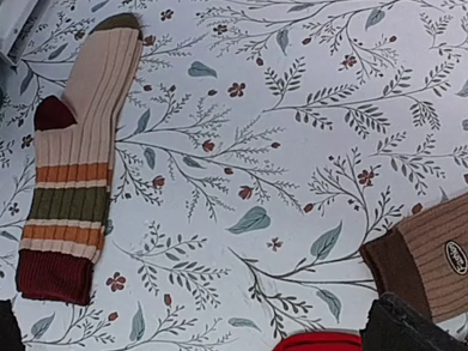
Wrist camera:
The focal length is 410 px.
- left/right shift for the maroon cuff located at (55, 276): 0.115 m to the left.
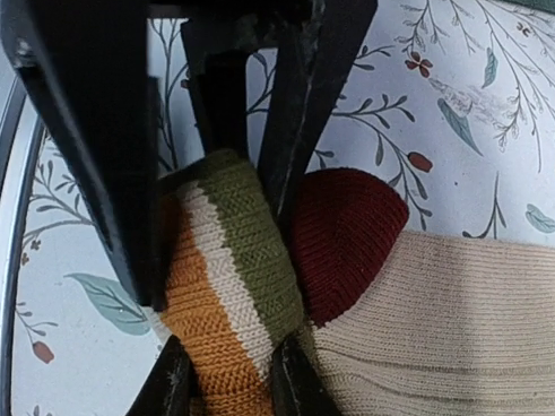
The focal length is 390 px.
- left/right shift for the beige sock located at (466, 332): 0.081 m to the right.
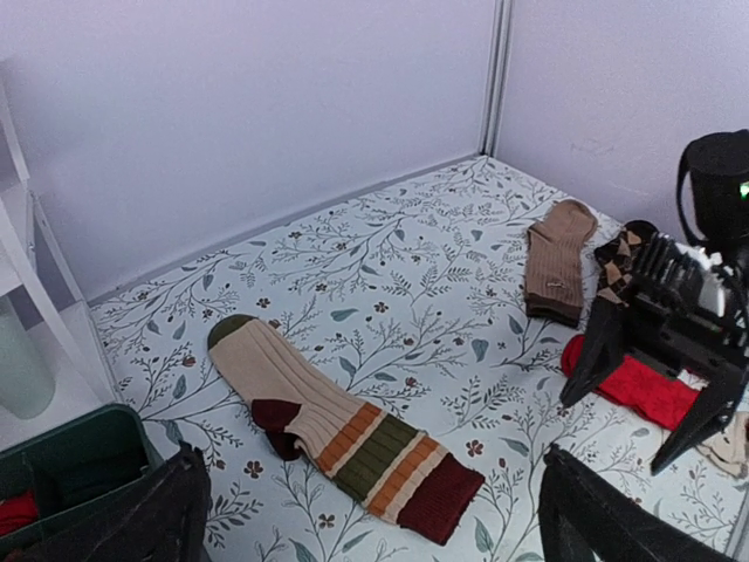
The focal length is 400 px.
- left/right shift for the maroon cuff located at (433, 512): 0.049 m to the right.
